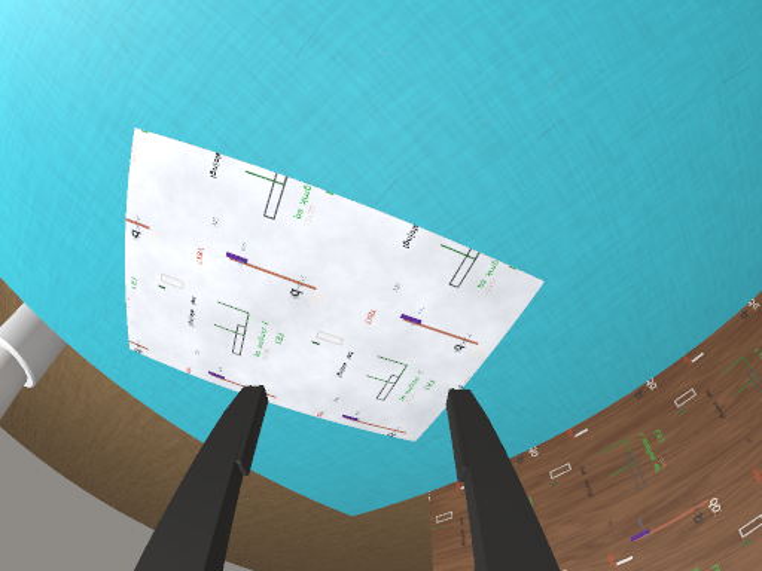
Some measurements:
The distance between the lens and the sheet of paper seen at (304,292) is 25 centimetres.
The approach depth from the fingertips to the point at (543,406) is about 11 centimetres.
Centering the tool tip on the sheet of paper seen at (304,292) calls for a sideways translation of 4 centimetres to the left.
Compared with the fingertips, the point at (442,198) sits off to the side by 5 centimetres to the right.
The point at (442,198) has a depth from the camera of 21 centimetres.
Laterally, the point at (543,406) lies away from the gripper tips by 17 centimetres to the right.
